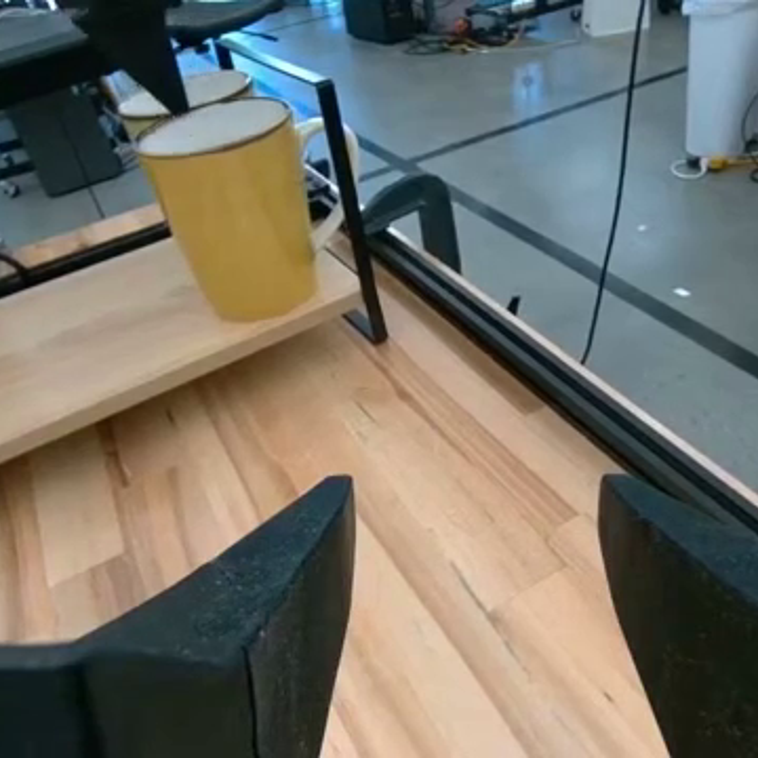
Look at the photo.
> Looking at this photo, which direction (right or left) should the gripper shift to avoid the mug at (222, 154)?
right
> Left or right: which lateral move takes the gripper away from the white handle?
right
